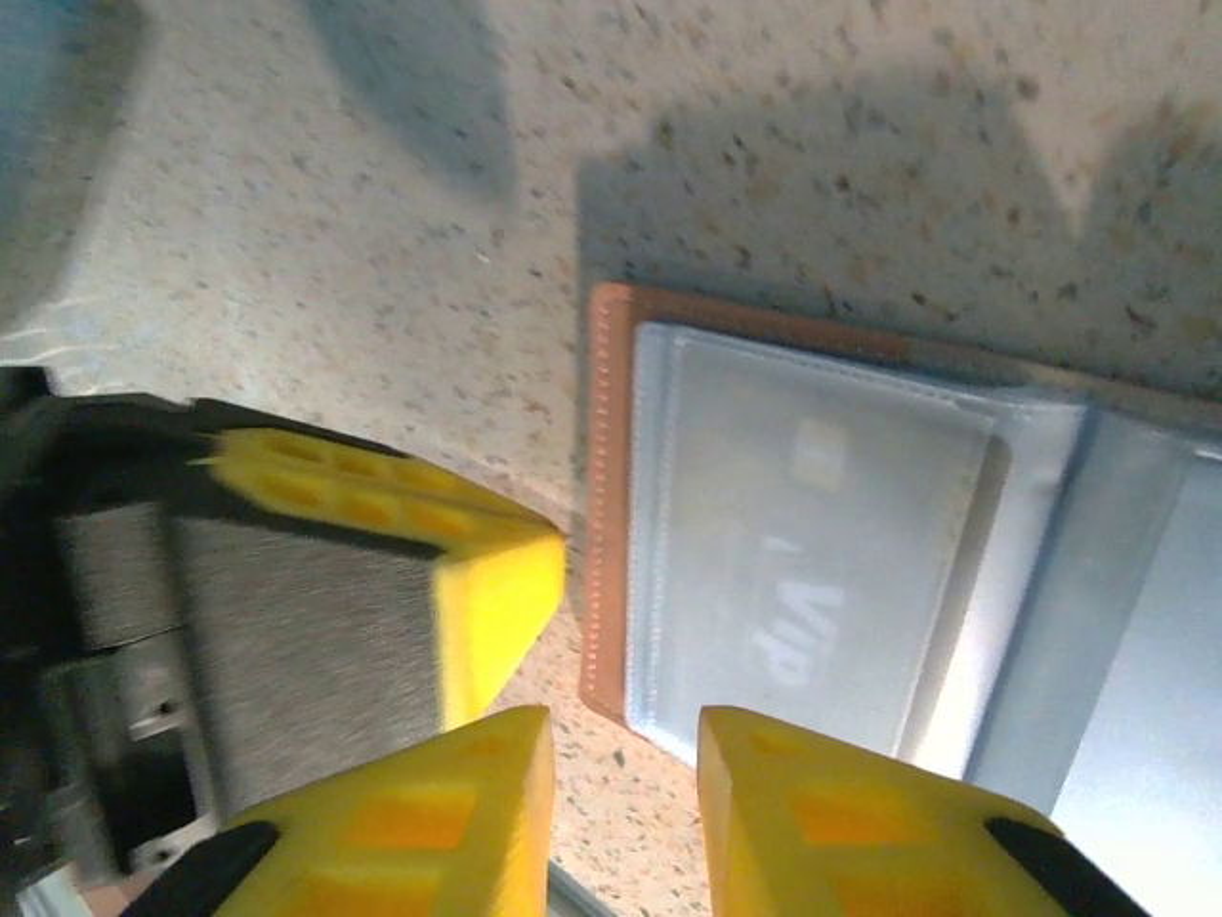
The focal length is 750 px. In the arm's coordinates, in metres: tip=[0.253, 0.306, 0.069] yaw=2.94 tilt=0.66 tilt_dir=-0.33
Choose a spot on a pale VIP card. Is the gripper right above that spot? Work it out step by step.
Pale VIP card: at (802, 602)
Where the gripper would land: (792, 586)
Error right in the image ≈ 0.002 m
Error up in the image ≈ -0.002 m
Image right, in the arm's axes = (cos(yaw), sin(yaw)) = (cos(2.94), sin(2.94)) = (-0.980, 0.200)
Image up, in the arm's axes = (-sin(yaw), cos(yaw)) = (-0.200, -0.980)
Move = error right × image right + error up × image up = 0.002 × (-0.980, 0.200) + (-0.002) × (-0.200, -0.980) = (-0.002, 0.002) m
Goal = tip + move = (0.253, 0.306) + (-0.002, 0.002) = (0.251, 0.308) m
Distance to move = √((-0.002)² + 0.002²) = 0.003 m
Lined up (within 0.02 m)? 0.003 < 0.02, so yes
